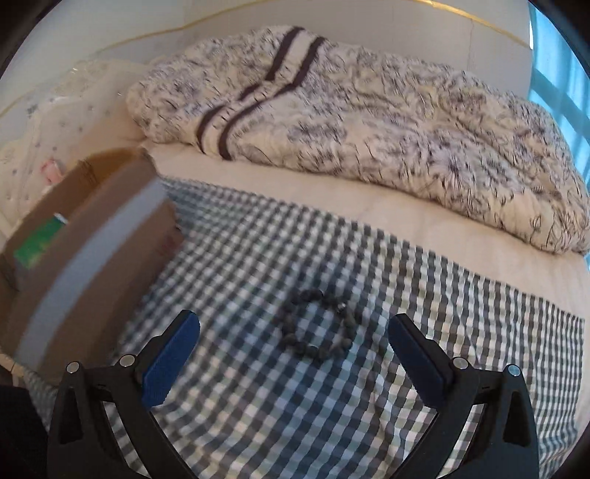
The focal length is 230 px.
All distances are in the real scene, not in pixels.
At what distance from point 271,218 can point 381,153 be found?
0.21 metres

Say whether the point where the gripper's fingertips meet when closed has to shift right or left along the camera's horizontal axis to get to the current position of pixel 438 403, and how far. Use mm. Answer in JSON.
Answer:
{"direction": "right", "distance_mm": 48}

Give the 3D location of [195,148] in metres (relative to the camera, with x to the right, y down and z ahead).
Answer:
(-0.279, -0.278, 0.551)

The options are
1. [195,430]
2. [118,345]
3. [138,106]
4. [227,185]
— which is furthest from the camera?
[138,106]

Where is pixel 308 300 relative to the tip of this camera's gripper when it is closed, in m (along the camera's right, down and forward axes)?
(0.013, 0.020, 0.106)

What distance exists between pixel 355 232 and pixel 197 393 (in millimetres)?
265

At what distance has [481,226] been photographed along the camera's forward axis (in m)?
0.29

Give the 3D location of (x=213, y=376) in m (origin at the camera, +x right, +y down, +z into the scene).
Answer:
(-0.077, 0.122, 0.181)

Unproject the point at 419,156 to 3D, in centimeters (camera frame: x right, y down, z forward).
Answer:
(19.9, -14.6, 30.5)

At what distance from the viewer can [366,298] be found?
0.23 m

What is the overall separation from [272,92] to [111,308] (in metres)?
0.64

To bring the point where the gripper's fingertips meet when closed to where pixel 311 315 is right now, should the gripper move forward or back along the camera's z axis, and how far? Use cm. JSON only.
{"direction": "forward", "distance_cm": 9.5}

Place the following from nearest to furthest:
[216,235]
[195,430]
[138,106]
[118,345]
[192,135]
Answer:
[195,430], [118,345], [216,235], [192,135], [138,106]

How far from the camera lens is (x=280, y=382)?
179 mm

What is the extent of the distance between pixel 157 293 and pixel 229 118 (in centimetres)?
43.9

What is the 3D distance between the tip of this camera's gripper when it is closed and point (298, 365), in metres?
0.10

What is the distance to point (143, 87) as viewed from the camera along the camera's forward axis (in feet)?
1.79

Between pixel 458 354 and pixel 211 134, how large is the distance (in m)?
0.61

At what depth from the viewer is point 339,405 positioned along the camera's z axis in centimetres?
16.2

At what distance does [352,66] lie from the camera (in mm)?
568

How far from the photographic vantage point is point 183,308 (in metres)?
0.23

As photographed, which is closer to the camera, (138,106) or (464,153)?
(464,153)

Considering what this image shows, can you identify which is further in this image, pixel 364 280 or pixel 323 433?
pixel 364 280

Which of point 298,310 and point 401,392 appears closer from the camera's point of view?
point 401,392

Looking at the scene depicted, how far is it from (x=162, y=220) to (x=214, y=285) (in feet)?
0.34

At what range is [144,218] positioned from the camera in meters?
0.21

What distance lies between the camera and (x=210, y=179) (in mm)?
421
